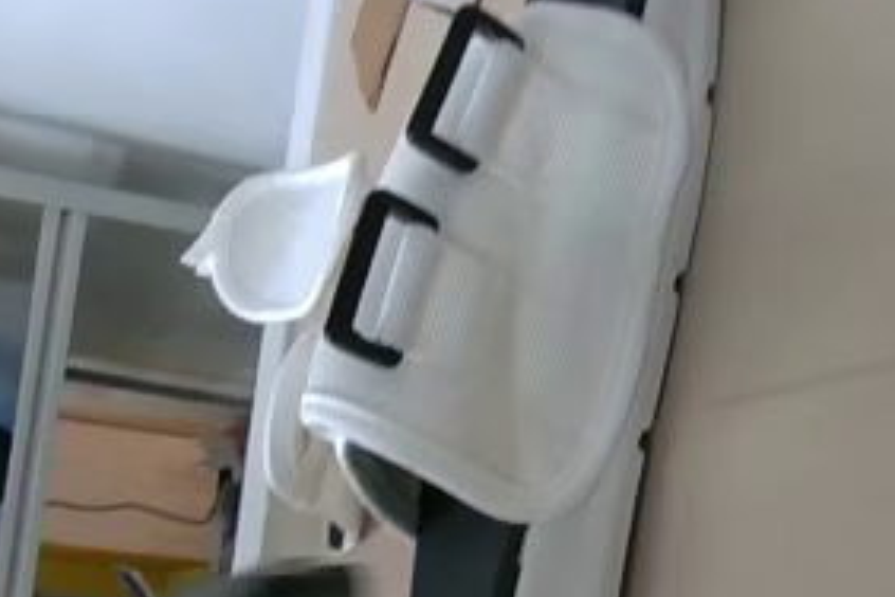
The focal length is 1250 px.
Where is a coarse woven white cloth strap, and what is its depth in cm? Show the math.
Location: (506, 277)
Edge pixels: (445, 491), (593, 8)
Size in the image = sqrt((593 - 445)^2 + (491 - 8)^2) = 505 px
Physical size ≈ 10.8 cm
Depth = focal length * physical size / size in the image = 1250 * 10.8 / 505 = 26.7 cm
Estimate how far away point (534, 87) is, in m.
0.260
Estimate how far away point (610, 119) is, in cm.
26.2
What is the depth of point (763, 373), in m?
0.245
